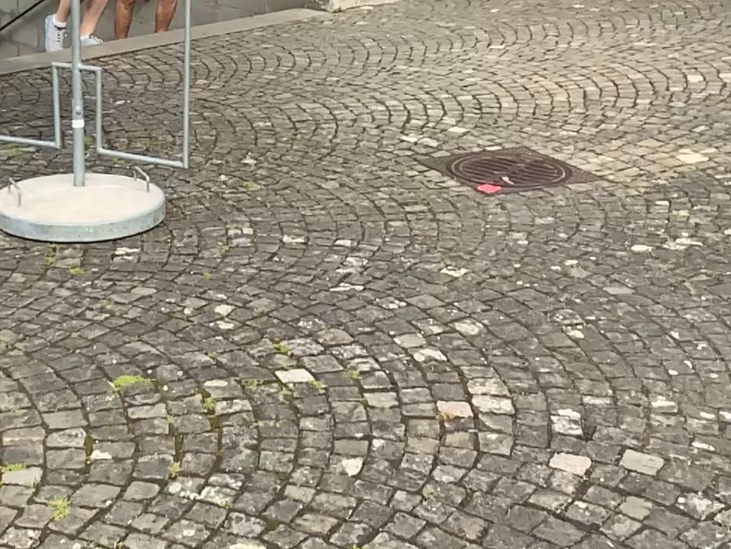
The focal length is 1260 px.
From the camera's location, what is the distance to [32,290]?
386 cm

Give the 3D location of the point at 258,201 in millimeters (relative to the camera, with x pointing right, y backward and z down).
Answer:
(-408, -4765, -277)

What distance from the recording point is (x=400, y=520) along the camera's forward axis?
273cm

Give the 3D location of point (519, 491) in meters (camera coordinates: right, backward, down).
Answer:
(0.34, -2.87, 0.48)

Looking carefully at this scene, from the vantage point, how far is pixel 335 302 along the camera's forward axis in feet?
12.7

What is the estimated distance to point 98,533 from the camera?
8.56ft

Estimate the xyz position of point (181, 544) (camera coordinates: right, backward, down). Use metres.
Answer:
(-0.38, -2.59, 0.55)

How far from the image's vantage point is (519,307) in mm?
3893

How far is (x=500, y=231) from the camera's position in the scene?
451 centimetres

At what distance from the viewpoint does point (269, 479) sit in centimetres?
285

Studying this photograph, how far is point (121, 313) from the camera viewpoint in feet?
12.2

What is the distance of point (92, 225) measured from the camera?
438 cm
